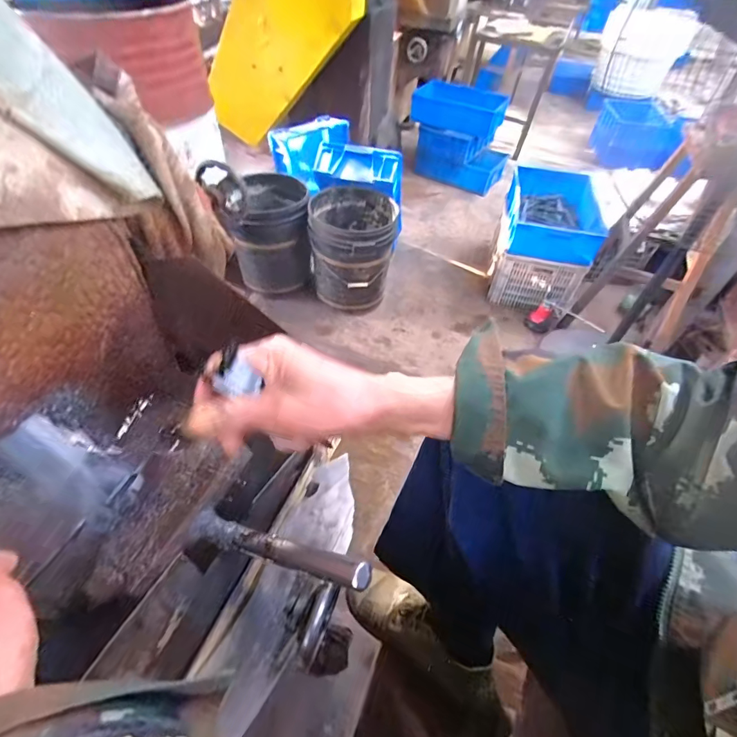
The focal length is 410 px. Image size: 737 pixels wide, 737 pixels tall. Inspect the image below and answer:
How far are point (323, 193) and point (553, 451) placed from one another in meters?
1.73

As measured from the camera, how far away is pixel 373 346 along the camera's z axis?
5.809 ft

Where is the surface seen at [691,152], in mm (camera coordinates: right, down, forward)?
(1203, -806, 1527)

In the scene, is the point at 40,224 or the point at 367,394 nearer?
the point at 367,394

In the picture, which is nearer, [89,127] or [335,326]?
[89,127]

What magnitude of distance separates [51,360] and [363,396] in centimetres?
37.3

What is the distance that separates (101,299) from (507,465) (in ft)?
1.59

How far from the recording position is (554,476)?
0.940 ft

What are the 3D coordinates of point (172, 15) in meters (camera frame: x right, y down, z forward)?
(-0.629, -1.131, 1.312)

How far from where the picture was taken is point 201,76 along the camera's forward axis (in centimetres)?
154.4

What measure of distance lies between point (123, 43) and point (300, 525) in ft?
5.38

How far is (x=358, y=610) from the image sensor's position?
2.201 ft

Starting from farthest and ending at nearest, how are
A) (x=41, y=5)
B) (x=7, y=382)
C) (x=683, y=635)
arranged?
1. (x=41, y=5)
2. (x=7, y=382)
3. (x=683, y=635)

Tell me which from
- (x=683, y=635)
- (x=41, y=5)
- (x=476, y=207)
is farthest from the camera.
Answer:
(x=476, y=207)

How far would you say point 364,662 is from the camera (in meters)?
1.03

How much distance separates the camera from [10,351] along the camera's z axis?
1.284 feet

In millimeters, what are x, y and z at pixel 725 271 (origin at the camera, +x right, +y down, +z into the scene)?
(1310, -358, 1506)

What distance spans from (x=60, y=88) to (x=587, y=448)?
1.966ft

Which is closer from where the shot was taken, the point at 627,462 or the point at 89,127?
the point at 627,462

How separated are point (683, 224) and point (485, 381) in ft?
7.57

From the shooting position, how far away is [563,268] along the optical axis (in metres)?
1.78

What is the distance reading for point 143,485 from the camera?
1.235ft

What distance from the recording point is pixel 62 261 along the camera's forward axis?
430 mm
